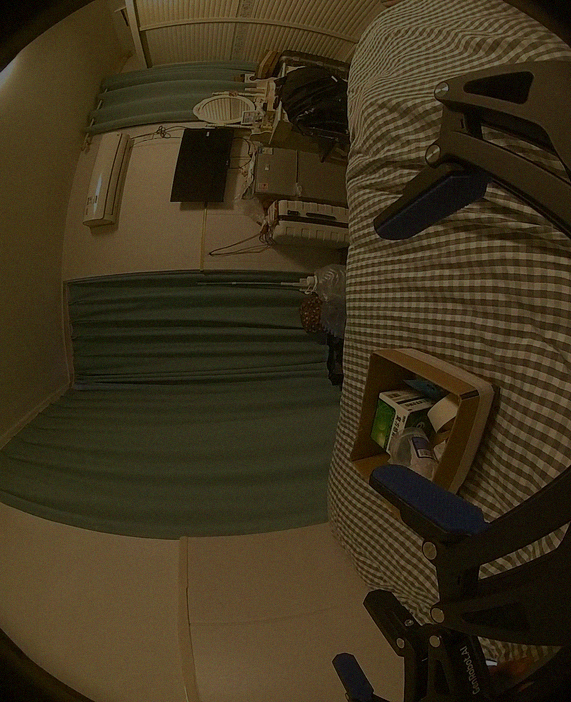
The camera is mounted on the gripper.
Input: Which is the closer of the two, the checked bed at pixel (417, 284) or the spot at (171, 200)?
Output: The checked bed at pixel (417, 284) is closest.
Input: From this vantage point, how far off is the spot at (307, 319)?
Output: Estimated at 2285mm.
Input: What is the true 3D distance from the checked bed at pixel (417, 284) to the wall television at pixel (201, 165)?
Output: I'd say 2122mm.
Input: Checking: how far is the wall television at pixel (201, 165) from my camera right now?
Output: Roughly 1723mm.
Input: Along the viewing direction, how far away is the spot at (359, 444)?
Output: 464mm or so.
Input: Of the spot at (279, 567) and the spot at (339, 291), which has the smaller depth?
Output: I'd say the spot at (279, 567).
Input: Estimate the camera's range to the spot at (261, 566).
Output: I'd estimate 599mm.
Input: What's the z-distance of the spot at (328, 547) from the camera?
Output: It's 673mm away.
